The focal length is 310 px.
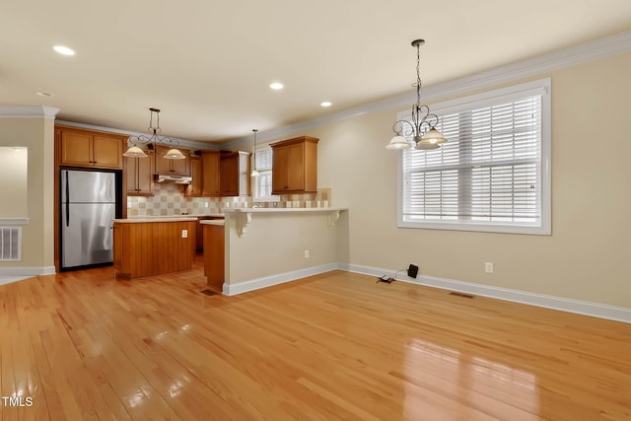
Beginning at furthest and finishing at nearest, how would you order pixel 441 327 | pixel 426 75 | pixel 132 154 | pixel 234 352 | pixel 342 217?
pixel 342 217 > pixel 132 154 > pixel 426 75 > pixel 441 327 > pixel 234 352

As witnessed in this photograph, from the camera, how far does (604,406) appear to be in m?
1.67

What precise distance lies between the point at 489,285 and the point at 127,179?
628cm

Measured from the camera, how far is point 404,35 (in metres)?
2.80

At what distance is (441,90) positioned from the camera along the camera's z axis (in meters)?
3.98

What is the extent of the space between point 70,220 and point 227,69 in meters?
3.90

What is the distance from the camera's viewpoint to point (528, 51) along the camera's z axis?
3.13 meters

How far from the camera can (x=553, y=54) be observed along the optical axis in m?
3.15

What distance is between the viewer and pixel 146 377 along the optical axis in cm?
197

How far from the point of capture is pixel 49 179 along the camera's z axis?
4.95 meters

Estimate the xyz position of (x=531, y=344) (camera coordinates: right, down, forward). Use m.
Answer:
(1.69, 1.05, 2.41)

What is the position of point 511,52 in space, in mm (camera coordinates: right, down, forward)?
(1989, -1603, 3145)

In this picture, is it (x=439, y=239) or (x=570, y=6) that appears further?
(x=439, y=239)

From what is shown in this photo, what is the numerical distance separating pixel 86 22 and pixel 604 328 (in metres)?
5.14

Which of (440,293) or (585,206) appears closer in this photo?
(585,206)

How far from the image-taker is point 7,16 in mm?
2477

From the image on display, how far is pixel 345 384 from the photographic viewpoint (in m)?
1.89

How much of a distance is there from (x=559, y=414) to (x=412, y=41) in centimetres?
296

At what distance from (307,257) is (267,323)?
1.94 metres

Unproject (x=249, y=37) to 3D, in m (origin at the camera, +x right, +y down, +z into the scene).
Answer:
(-0.60, -1.58, 2.84)

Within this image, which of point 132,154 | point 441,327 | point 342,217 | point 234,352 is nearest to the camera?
point 234,352

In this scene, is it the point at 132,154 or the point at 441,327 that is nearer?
the point at 441,327

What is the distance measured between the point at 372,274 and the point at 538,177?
2465 mm
